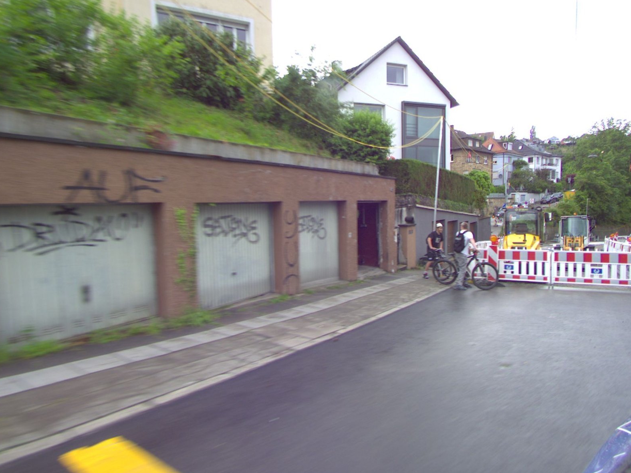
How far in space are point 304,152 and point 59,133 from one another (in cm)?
633

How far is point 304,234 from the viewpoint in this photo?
9817 millimetres

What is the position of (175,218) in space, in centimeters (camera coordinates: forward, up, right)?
(634, 27, -224)

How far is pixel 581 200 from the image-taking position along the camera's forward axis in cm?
5976

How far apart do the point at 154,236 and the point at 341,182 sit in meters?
5.56

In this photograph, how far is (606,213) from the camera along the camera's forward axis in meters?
63.2

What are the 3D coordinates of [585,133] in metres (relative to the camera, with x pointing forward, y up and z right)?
(74.44, 18.44, 50.26)

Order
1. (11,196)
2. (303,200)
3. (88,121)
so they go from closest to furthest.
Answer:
(11,196) < (88,121) < (303,200)

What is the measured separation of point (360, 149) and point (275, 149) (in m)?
8.46

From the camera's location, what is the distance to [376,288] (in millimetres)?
10144

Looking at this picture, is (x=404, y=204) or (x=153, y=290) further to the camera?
(x=404, y=204)

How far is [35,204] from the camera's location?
16.3 feet

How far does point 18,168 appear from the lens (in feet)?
15.1

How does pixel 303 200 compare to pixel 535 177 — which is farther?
pixel 535 177

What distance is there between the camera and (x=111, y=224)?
582cm

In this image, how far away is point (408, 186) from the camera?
1668cm

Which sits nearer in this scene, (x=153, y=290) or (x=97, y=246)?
(x=97, y=246)

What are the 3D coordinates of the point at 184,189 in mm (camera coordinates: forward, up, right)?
(6494, 743, -2146)

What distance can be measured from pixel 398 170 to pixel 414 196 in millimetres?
1258

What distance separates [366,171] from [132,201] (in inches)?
334

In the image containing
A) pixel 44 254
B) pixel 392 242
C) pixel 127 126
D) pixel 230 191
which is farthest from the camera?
pixel 392 242

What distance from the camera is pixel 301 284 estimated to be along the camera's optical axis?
32.0ft

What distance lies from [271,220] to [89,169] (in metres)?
4.12
